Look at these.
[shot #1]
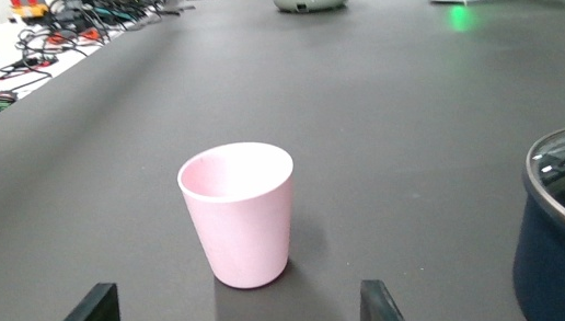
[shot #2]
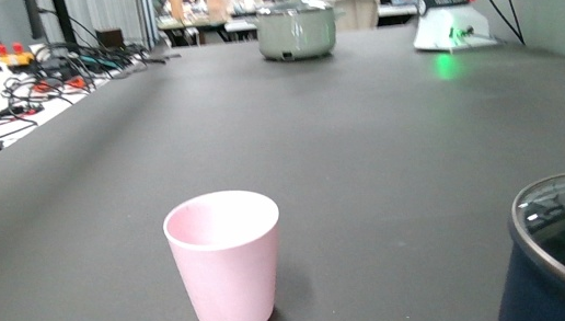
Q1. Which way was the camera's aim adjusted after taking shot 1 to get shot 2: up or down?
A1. up

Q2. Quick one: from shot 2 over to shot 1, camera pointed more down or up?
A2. down

